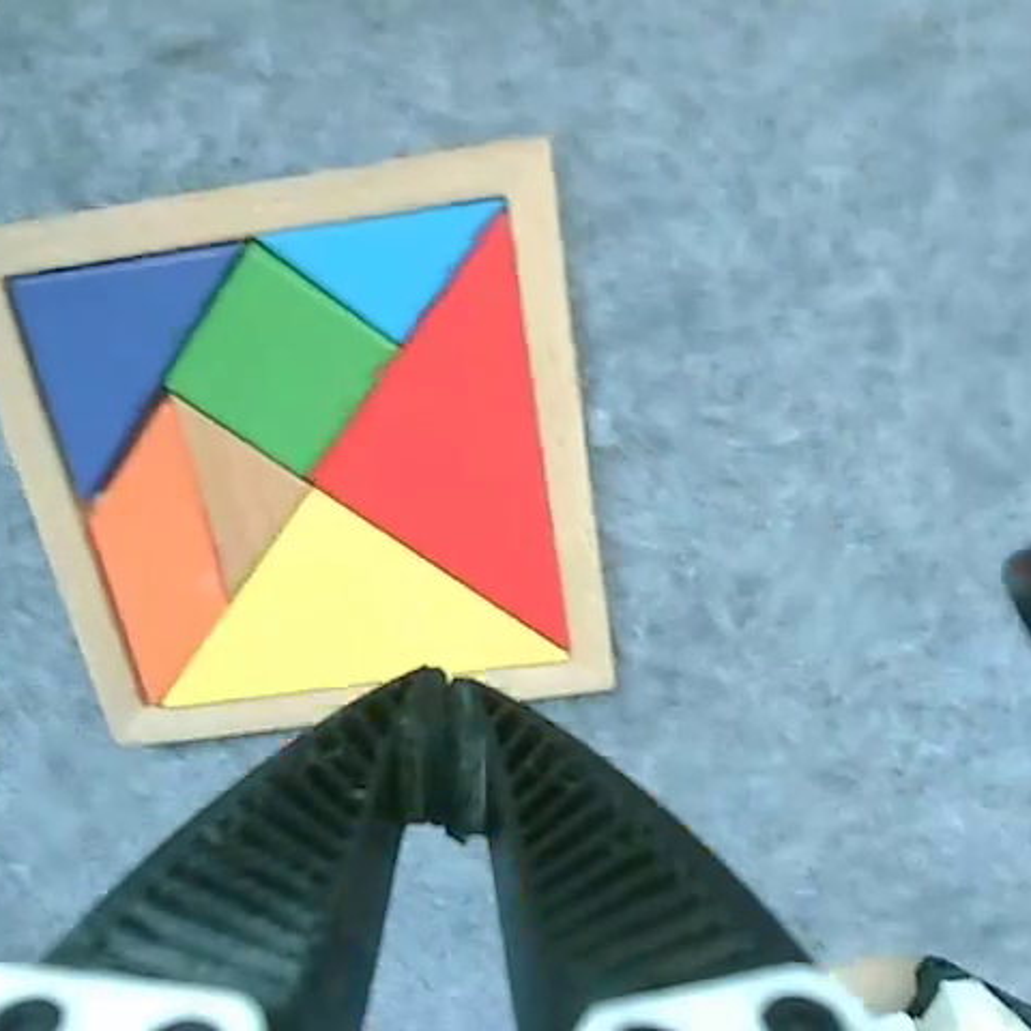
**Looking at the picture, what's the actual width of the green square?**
about 1.4 inches

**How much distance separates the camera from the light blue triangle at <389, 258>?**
about 7.3 inches

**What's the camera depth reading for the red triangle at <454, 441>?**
about 7.8 inches

